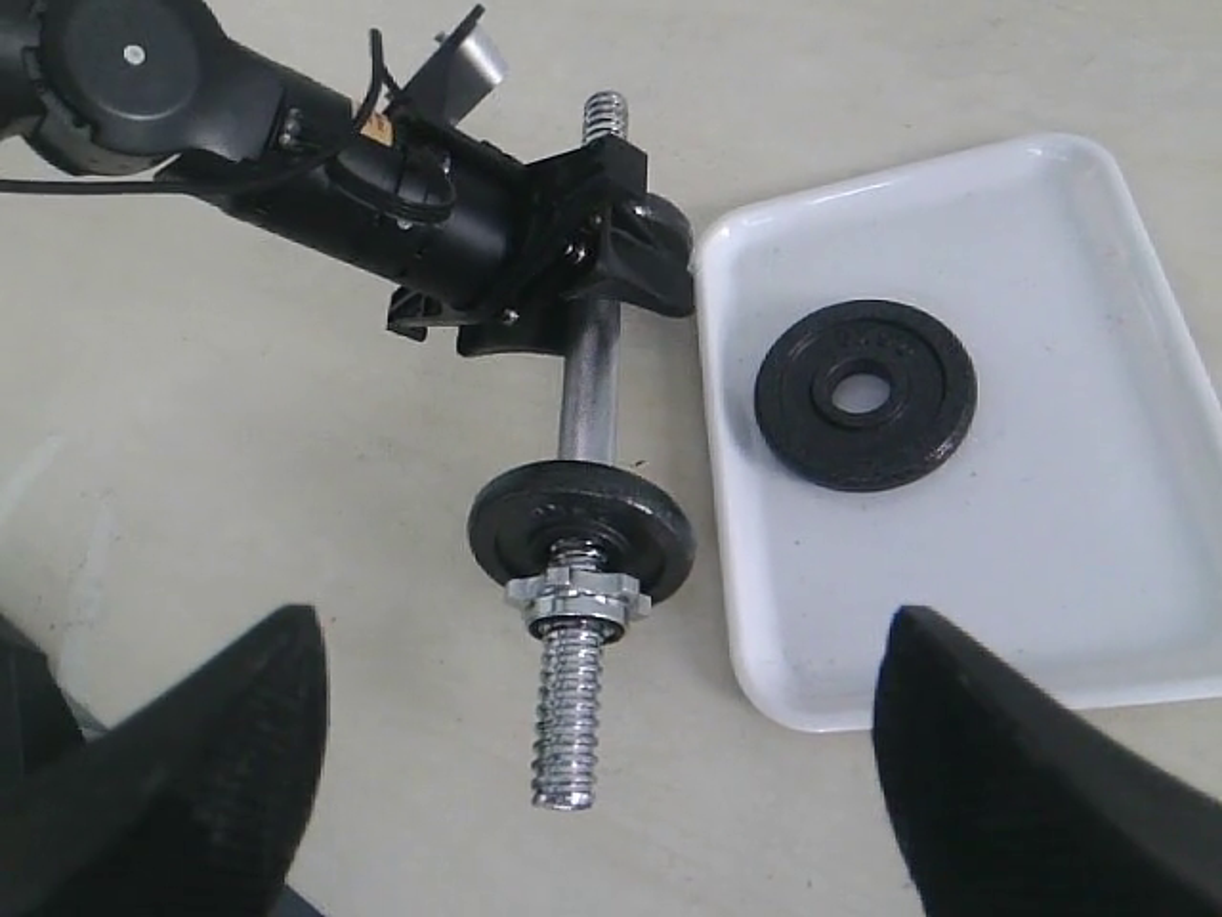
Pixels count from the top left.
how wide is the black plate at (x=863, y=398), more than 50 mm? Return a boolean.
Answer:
True
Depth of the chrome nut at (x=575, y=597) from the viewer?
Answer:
About 28.5 cm
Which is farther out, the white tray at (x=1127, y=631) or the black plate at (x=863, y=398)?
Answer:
The black plate
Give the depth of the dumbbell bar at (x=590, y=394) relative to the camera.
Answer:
About 34.0 cm
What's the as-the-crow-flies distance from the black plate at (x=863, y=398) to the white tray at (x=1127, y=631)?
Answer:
About 13.6 cm
